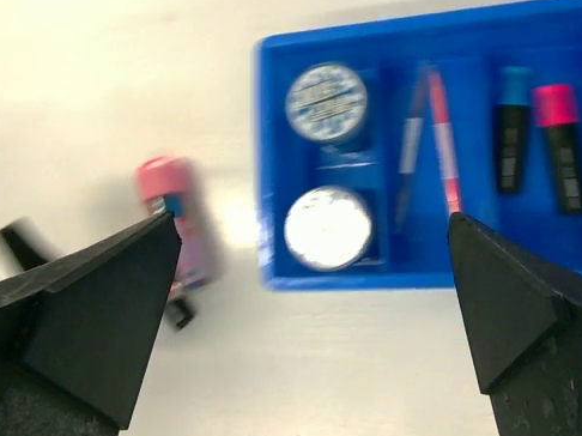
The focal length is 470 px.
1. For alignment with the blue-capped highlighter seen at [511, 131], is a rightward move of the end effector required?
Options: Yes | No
Yes
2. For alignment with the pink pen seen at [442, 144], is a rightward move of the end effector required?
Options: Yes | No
Yes
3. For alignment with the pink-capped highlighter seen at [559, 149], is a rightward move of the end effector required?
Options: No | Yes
Yes
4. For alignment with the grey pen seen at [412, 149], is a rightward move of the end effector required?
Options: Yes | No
Yes
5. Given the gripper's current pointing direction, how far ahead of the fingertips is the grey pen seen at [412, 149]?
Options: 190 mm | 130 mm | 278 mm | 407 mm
190 mm
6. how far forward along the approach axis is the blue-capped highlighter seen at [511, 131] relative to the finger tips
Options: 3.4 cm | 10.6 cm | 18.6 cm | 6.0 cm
18.6 cm
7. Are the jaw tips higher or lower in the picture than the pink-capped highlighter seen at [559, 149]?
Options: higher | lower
lower
